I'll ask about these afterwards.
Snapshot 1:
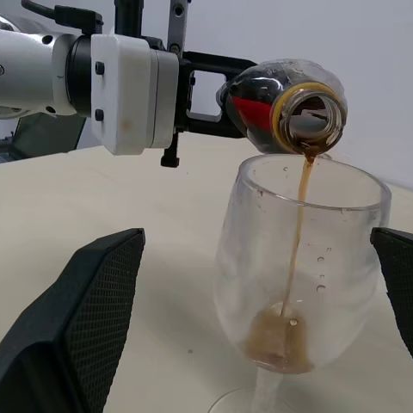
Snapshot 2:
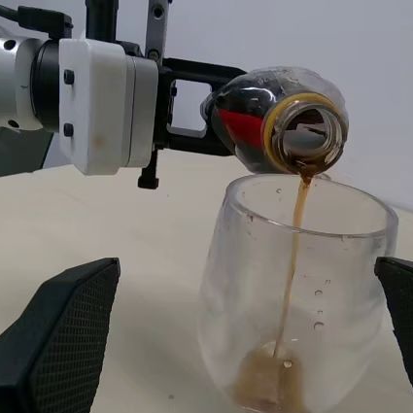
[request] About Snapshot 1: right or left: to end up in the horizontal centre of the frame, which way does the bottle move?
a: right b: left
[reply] b
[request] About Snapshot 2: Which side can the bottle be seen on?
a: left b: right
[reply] b
